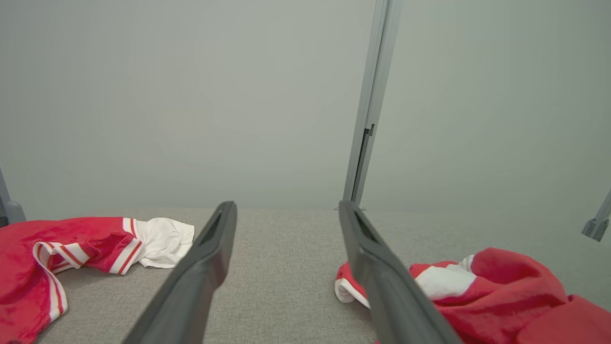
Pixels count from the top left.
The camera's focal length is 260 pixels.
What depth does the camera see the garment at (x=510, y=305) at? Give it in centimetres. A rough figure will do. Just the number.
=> 22
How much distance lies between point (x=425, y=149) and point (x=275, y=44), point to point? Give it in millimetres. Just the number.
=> 525
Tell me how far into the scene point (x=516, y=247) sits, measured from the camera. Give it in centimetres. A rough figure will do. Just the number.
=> 45
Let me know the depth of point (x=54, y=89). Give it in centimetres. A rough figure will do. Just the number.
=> 54
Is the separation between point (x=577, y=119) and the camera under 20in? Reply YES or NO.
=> NO.
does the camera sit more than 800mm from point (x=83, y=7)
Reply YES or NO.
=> NO.
